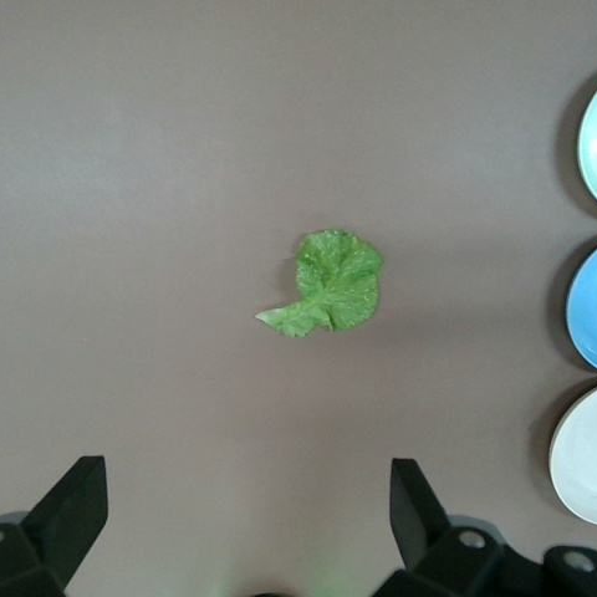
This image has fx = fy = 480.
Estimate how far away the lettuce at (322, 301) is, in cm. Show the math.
Real size ~ 14.3 cm
Edge pixels: (301, 336), (360, 240)
Size in pixels = sqrt((360 - 301)**2 + (336 - 240)**2) = 113 px
Distance = focal length * real size / size in pixels = 480 * 14.3 / 113 = 60.7 cm
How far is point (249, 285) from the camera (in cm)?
61.5
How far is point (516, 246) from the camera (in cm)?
62.1
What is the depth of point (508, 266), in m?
0.63
